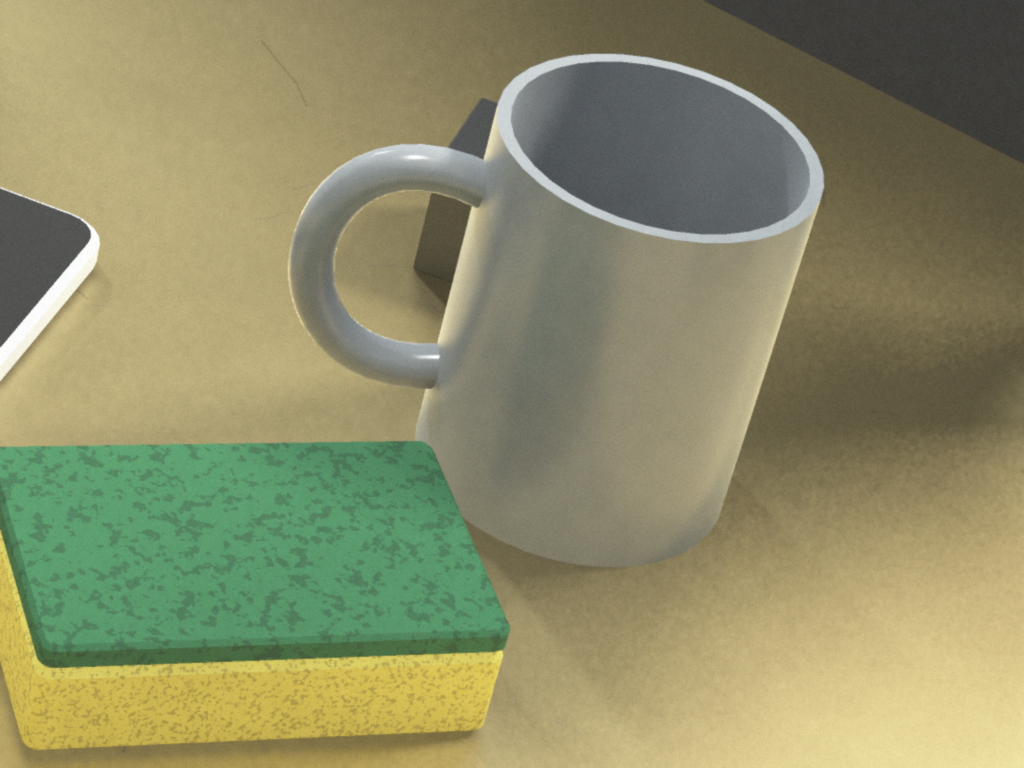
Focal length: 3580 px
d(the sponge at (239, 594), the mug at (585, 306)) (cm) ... 9.8
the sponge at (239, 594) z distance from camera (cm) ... 70.1
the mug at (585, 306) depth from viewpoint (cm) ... 74.1
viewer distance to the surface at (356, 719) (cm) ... 71.2
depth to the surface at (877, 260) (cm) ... 90.4
